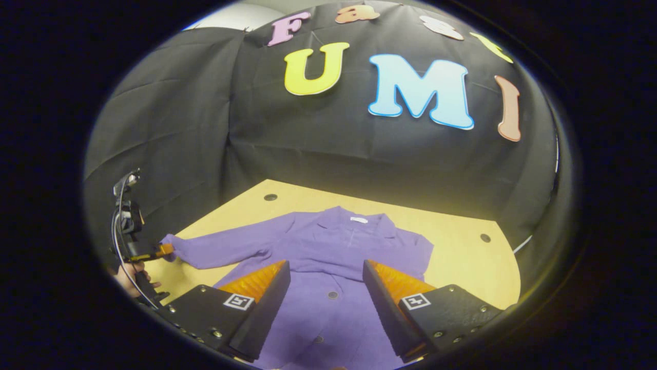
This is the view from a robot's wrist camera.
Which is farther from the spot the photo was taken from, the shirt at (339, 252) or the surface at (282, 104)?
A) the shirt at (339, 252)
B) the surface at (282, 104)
B) the surface at (282, 104)
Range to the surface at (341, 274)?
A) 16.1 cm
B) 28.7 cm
B) 28.7 cm
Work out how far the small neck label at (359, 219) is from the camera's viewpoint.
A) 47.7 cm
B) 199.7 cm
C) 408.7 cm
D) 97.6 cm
A) 47.7 cm
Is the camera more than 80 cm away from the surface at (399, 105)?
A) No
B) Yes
A) No
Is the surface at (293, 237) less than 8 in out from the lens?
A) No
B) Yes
A) No
